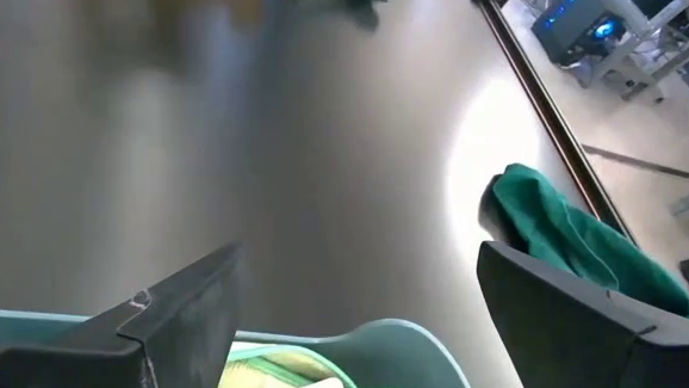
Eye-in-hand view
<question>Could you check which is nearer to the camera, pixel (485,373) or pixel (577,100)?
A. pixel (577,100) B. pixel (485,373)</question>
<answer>B. pixel (485,373)</answer>
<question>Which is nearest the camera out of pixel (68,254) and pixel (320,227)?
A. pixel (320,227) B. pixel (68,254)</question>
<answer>B. pixel (68,254)</answer>
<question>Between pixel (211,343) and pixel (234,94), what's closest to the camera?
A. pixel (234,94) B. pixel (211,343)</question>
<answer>B. pixel (211,343)</answer>
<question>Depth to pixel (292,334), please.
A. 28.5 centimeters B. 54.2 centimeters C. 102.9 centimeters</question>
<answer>A. 28.5 centimeters</answer>
